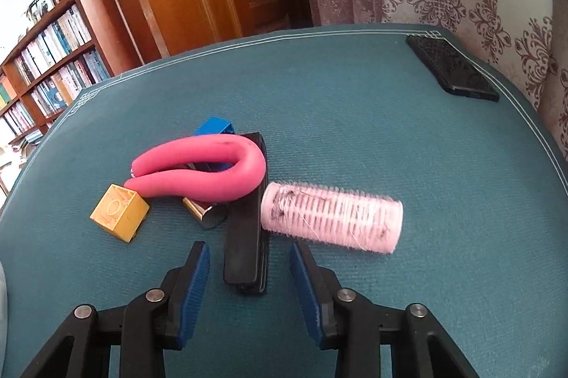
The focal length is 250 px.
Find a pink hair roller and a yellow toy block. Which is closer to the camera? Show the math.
Pink hair roller: at (354, 220), depth ≈ 10.7 cm
Yellow toy block: at (120, 210), depth ≈ 15.1 cm
Compare the depths: 10.7 < 15.1
Closer to the camera: pink hair roller
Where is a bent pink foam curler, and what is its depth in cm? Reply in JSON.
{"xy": [219, 186], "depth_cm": 12.1}
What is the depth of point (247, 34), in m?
0.574
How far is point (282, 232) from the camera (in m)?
0.123
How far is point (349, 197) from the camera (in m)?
0.113
